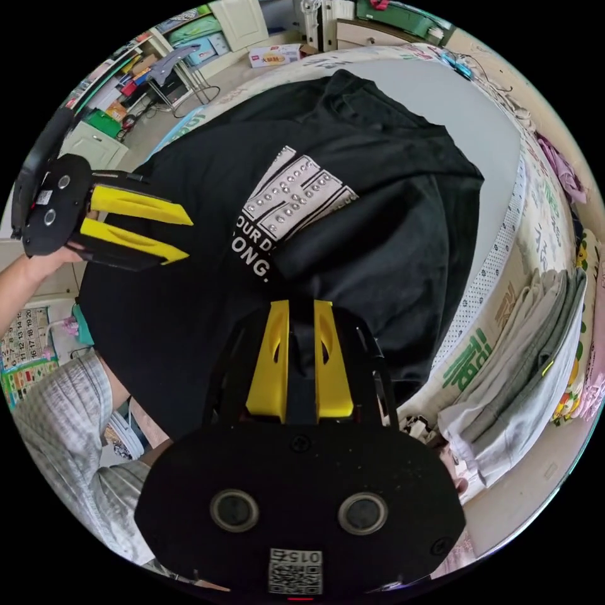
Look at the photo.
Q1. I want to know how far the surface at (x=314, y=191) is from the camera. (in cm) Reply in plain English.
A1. The scene depth at the surface at (x=314, y=191) is 16.3 cm.

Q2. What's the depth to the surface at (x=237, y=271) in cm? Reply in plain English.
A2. The distance between the lens and the surface at (x=237, y=271) is 18.3 cm.

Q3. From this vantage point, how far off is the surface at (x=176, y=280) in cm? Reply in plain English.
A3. In camera coordinates, the surface at (x=176, y=280) has a depth of 19.1 cm.

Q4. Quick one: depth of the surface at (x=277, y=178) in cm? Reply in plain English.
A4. From where the picture was taken, the surface at (x=277, y=178) is about 16.2 cm away.

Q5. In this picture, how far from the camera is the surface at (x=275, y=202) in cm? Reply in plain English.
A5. Measured from the camera, the surface at (x=275, y=202) is 16.5 cm away.

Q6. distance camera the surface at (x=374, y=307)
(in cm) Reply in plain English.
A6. The camera sees the surface at (x=374, y=307) at a depth of 16.0 cm.

